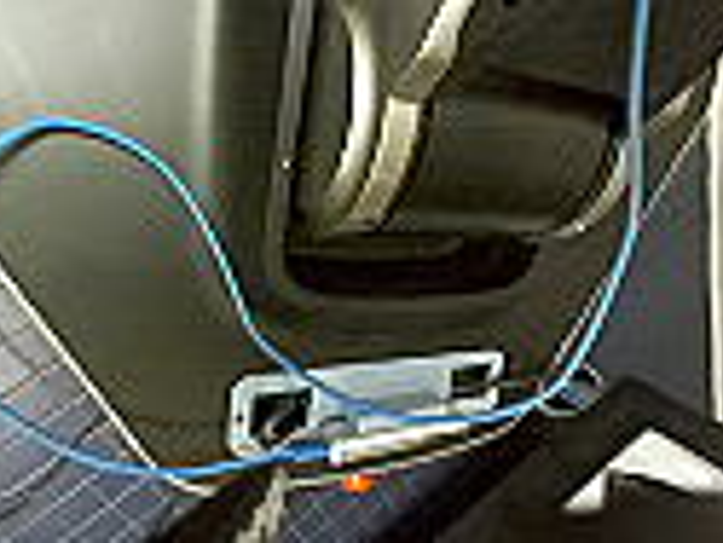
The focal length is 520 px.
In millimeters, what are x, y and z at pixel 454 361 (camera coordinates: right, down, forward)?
(68, 66, 383)

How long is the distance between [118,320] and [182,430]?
76 millimetres

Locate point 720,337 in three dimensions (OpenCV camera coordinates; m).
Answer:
(0.867, 0.162, 1.280)

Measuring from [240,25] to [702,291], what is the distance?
1.279 metres

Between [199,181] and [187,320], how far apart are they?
7.6 cm

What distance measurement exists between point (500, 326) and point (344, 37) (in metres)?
0.253

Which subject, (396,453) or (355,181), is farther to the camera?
(396,453)

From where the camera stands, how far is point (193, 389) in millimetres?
291

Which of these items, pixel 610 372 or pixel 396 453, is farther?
pixel 610 372

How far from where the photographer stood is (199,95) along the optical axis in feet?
0.853

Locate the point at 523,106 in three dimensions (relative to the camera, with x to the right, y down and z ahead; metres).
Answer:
(0.074, -0.075, 0.242)

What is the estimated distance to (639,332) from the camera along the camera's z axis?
1130mm

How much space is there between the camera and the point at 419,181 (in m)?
0.232

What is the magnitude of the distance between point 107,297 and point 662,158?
17.18 inches

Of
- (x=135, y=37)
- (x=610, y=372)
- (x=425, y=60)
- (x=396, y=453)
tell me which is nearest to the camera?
(x=425, y=60)

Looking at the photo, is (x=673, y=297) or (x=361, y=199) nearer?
(x=361, y=199)

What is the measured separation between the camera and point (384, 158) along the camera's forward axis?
21.9cm

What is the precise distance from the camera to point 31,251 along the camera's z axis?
0.235m

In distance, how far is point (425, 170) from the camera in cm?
23.0

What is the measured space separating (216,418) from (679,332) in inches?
48.31

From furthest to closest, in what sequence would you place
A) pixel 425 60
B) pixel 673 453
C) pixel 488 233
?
1. pixel 673 453
2. pixel 488 233
3. pixel 425 60

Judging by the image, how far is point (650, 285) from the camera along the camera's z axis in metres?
1.097

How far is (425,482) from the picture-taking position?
2.894ft
